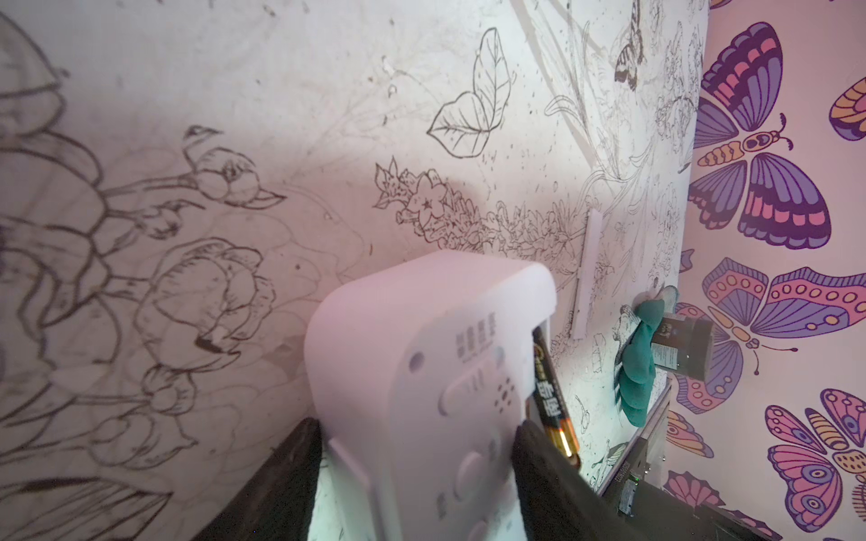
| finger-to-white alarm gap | 47 mm. |
